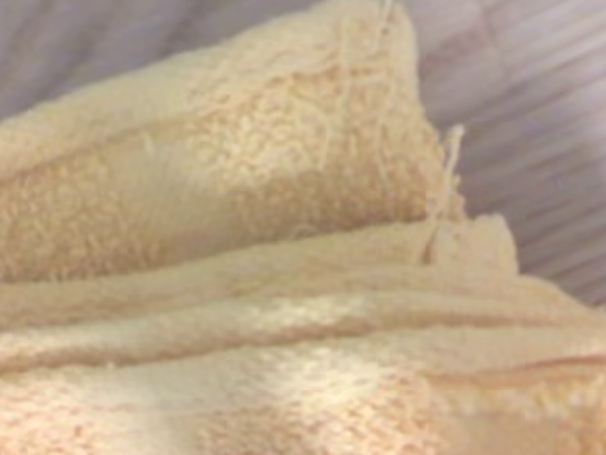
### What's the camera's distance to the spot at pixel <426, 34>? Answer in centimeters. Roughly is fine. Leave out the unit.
16

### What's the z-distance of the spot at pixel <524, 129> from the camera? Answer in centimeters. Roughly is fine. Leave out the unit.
16

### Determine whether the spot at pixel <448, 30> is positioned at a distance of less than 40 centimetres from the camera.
yes

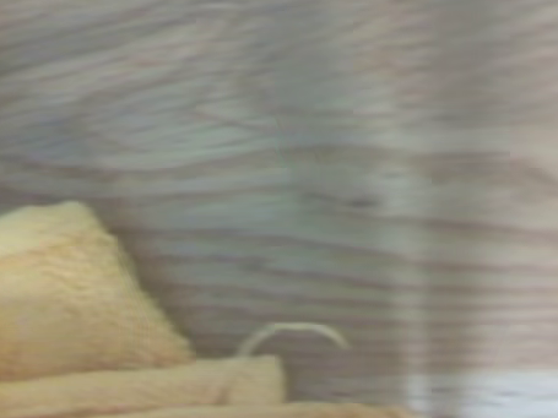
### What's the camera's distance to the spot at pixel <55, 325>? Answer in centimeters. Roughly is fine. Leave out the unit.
15

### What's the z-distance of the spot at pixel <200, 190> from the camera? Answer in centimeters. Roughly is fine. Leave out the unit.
16

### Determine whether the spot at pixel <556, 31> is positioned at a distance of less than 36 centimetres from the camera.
yes

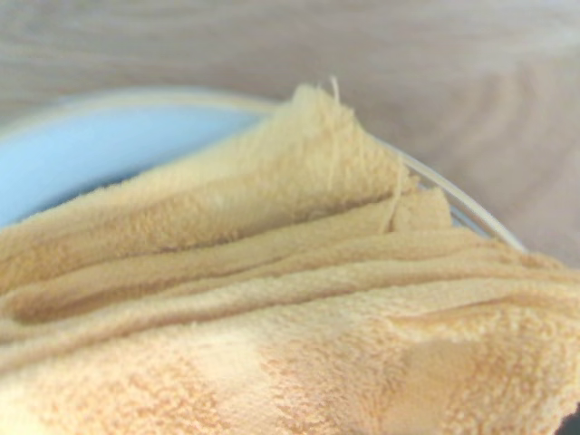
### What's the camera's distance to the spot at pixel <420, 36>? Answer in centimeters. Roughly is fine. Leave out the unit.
17

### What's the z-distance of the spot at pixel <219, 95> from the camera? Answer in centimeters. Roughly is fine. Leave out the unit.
16

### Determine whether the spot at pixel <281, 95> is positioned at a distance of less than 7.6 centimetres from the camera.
no

